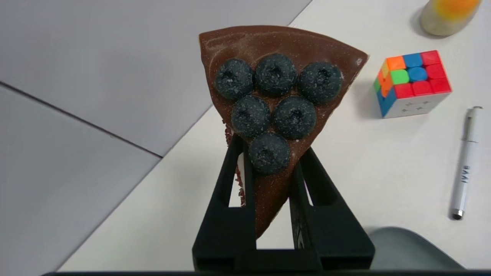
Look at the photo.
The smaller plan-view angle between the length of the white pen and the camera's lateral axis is 69°.
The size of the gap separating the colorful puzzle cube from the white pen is 4.0 centimetres.
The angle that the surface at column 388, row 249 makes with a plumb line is 83°.
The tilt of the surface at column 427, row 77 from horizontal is 2°.
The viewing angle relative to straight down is 24°.
